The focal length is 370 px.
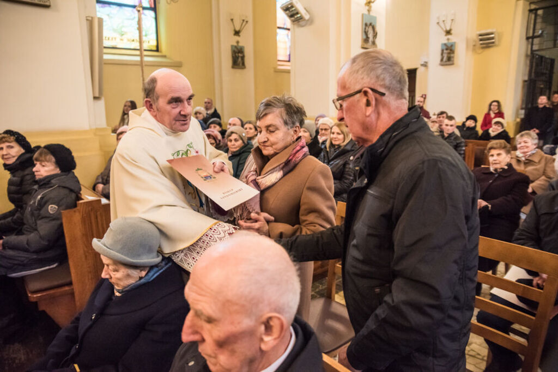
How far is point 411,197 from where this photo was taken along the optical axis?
3.46 feet

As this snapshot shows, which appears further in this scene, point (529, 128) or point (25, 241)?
point (529, 128)

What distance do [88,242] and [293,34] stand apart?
6498 mm

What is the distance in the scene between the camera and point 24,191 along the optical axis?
123 inches

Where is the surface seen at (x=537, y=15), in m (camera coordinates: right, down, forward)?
(7.01, -4.62, 9.99)

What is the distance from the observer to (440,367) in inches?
46.1

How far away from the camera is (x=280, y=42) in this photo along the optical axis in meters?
12.0

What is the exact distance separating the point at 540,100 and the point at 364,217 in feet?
32.5

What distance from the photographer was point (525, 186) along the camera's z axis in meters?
3.33

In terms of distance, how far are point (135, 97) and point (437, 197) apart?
9.64 m

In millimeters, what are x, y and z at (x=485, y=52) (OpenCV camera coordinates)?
(5714, -3714, 10211)

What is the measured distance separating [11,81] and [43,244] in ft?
8.44

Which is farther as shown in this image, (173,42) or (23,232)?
(173,42)

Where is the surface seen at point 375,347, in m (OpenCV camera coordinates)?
(0.30, 0.50, 1.14)

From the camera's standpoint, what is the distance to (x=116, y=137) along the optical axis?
16.4 feet

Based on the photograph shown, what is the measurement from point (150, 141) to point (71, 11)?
3683mm

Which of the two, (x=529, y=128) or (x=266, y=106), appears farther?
(x=529, y=128)

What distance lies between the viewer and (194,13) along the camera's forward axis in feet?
32.1

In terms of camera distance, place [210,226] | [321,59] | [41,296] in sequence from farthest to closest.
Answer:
[321,59]
[41,296]
[210,226]

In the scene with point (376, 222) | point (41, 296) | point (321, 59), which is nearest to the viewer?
point (376, 222)

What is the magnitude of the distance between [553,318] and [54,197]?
3283mm

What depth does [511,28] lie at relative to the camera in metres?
9.90

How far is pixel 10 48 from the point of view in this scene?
13.6 feet
